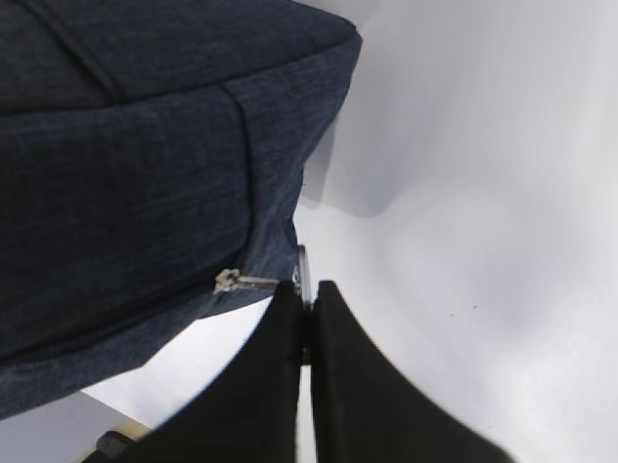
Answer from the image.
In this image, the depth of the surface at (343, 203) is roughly 0.248 meters.
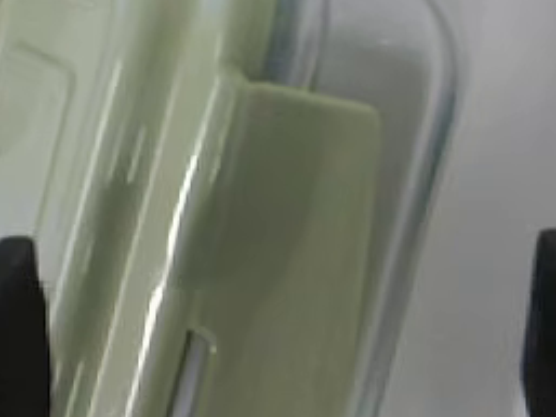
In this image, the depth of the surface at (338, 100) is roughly 0.145 meters.
